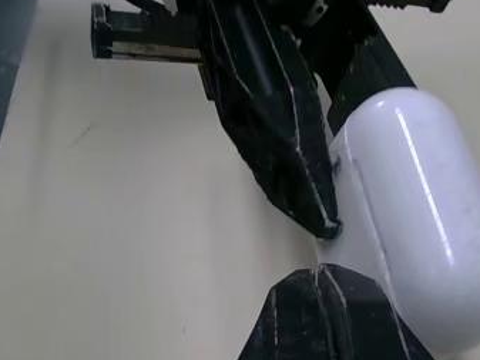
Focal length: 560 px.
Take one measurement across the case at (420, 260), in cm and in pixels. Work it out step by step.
True size ≈ 5.3 cm
Endpoints: (352, 112), (462, 351)
Size in the image = √((462 − 352)² + (351 − 112)²) = 263 px
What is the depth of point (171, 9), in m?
0.17
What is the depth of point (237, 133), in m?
0.14
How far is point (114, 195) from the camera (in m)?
0.26
